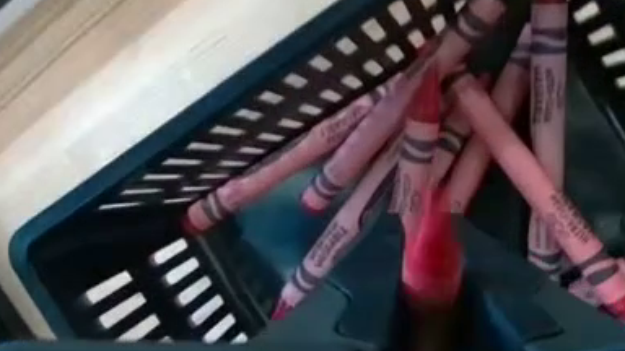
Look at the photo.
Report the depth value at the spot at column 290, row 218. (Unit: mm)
Close to 165 mm.
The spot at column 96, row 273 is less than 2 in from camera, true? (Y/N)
N
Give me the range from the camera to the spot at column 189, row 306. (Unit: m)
It's about 0.161 m away.
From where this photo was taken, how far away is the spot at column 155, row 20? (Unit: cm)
Approximately 17.1 cm.
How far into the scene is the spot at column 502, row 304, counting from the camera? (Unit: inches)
The depth is 2.6 in.
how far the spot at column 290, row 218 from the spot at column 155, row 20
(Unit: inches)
About 3.0 in.
